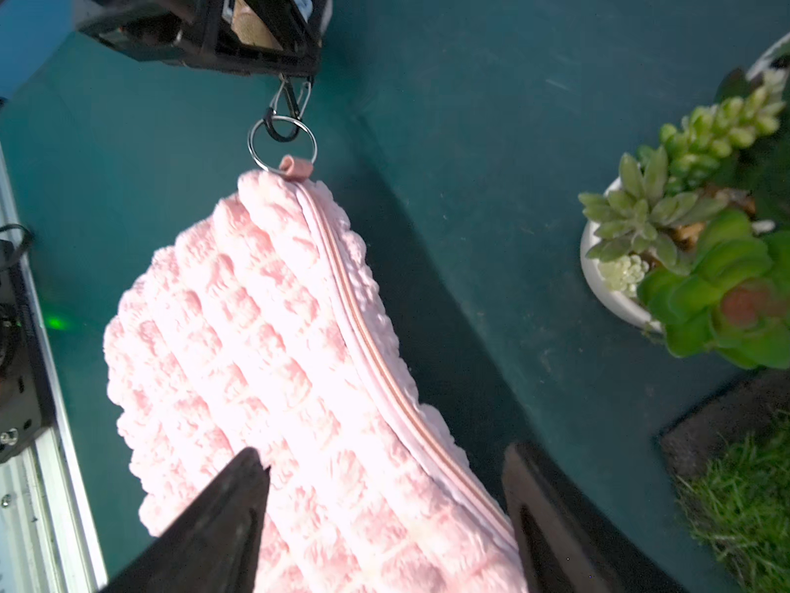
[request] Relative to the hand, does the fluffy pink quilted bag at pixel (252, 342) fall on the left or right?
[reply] Left
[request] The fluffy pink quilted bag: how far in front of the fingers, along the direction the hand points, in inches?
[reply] 3 inches
